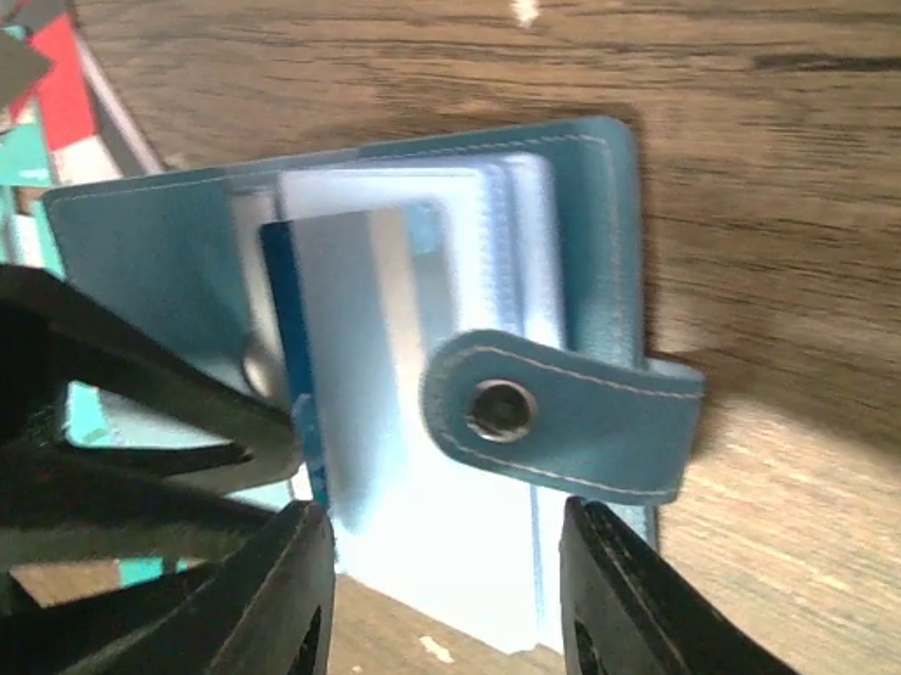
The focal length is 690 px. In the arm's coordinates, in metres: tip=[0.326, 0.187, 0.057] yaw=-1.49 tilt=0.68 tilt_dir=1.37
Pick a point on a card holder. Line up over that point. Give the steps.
Card holder: at (604, 431)
Going straight down, the gripper lands at: (517, 486)
Offset right in the image ≈ 0.011 m
Offset up in the image ≈ 0.011 m
Image right, in the arm's axes = (cos(yaw), sin(yaw)) = (cos(-1.49), sin(-1.49)) = (0.081, -0.997)
Image up, in the arm's axes = (-sin(yaw), cos(yaw)) = (0.997, 0.081)
Move = offset right × image right + offset up × image up = 0.011 × (0.081, -0.997) + 0.011 × (0.997, 0.081) = (0.012, -0.010) m
New position = tip + move = (0.326, 0.187) + (0.012, -0.010) = (0.338, 0.177) m
Distance to move = √(0.012² + (-0.010)²) = 0.016 m
Lined up before moving (within 0.02 m)? 0.016 < 0.02, so yes
